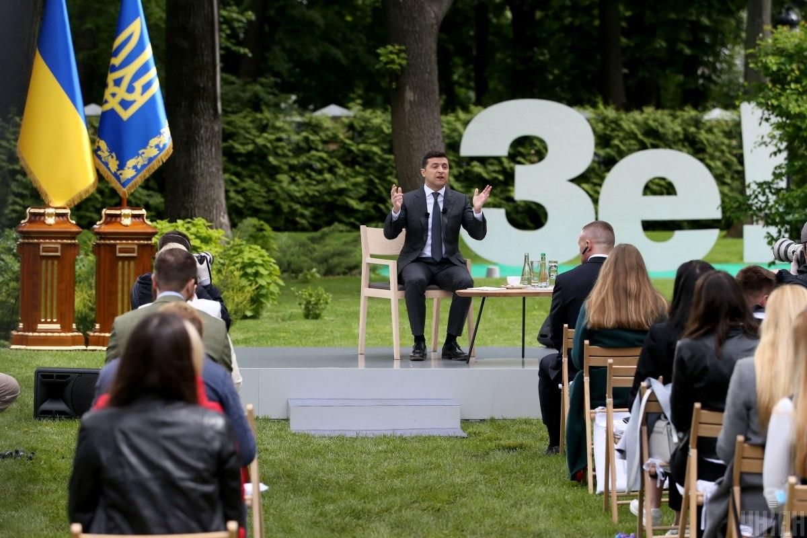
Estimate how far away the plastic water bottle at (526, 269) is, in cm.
1706.2
